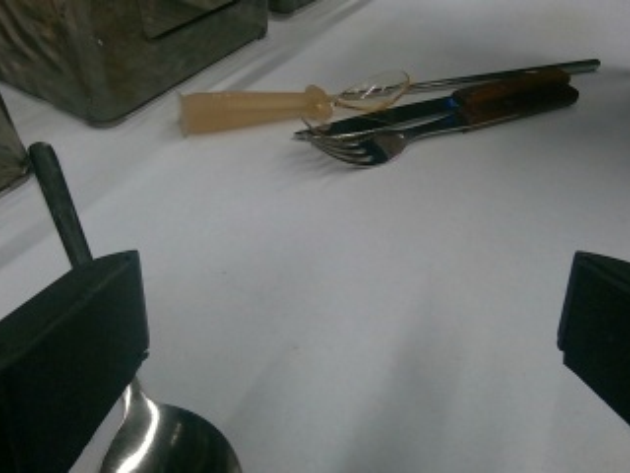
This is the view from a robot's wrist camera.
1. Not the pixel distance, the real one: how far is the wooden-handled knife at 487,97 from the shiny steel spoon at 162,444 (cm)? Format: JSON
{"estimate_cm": 24.5}
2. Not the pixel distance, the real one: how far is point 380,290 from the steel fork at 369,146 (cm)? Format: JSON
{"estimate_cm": 8.5}
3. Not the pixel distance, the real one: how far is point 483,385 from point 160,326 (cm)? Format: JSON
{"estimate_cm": 11.0}
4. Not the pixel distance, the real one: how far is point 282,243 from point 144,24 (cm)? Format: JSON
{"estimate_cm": 12.5}
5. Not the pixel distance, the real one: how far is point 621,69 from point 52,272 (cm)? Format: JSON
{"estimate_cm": 40.2}
